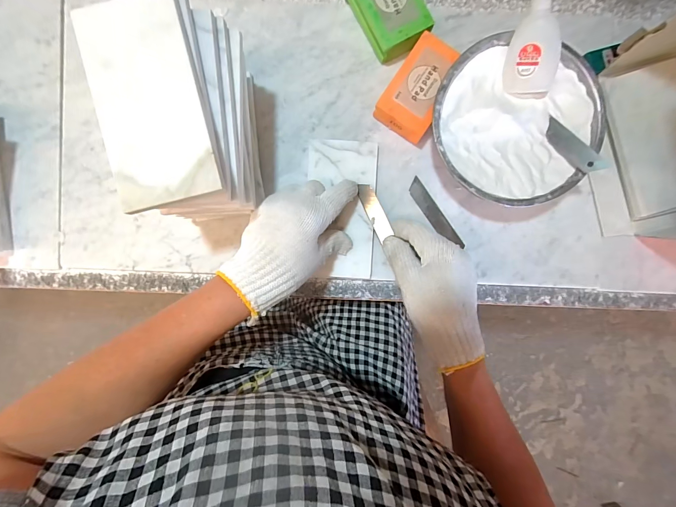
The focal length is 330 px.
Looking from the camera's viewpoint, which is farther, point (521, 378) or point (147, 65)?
point (521, 378)

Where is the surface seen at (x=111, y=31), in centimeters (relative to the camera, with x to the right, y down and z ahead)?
(-16.5, -16.2, 24.1)

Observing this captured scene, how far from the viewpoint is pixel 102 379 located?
0.248 metres

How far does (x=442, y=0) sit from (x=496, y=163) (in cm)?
20.9

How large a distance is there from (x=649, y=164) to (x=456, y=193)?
200mm

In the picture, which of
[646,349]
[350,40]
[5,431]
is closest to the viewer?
[5,431]

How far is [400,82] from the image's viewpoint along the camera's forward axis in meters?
0.340

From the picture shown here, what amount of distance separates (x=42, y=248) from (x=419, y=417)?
0.487m

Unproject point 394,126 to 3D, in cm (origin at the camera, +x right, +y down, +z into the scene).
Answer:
(6.2, -13.7, 35.6)

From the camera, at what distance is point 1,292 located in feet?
3.817

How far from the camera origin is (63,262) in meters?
0.375

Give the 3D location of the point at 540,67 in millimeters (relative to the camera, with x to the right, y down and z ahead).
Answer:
(192, -176, 312)

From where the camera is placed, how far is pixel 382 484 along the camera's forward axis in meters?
0.171

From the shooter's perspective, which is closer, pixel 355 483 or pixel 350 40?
pixel 355 483

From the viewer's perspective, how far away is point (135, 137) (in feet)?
0.795

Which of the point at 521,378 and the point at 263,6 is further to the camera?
the point at 521,378

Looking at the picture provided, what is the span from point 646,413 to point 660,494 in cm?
32.1

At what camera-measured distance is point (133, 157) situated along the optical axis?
242 millimetres

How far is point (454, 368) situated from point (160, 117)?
306mm

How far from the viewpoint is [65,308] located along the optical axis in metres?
1.190

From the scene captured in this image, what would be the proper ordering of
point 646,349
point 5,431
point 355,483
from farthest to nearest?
point 646,349, point 5,431, point 355,483

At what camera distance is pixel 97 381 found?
0.246 metres

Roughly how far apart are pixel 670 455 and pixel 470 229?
5.075 feet
